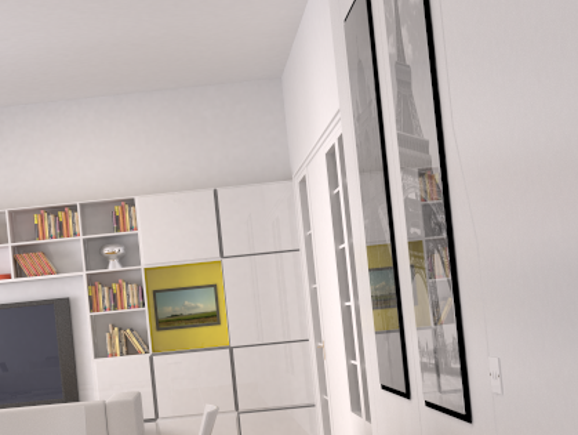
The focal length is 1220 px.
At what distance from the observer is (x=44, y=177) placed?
1161 centimetres

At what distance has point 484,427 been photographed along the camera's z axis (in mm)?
3827

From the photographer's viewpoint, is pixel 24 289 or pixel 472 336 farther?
pixel 24 289

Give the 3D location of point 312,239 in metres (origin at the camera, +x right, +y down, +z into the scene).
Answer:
(0.19, 0.19, 10.23)

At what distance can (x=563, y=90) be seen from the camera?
9.16ft

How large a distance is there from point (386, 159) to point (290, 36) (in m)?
5.08

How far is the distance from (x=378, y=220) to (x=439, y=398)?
123 cm

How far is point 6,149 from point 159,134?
1478 millimetres

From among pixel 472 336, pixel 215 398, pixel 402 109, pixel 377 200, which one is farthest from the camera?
pixel 215 398

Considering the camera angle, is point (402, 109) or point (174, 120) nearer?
point (402, 109)

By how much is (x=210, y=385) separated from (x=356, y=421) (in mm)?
2990

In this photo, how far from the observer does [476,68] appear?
3.55m

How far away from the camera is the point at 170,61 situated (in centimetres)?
1051

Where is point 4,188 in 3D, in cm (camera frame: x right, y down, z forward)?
(-272, -28, 1157)

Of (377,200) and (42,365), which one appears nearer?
(377,200)

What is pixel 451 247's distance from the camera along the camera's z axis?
4043mm

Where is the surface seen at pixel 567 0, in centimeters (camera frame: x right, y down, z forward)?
(59, -46, 271)

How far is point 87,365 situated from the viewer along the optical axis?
11.4 metres

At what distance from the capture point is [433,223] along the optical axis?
4245mm

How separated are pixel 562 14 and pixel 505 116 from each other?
56 centimetres

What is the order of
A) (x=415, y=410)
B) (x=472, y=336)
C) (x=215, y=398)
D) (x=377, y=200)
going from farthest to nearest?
(x=215, y=398)
(x=377, y=200)
(x=415, y=410)
(x=472, y=336)

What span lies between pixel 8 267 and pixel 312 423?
3212 millimetres

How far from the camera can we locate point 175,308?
11.5 meters
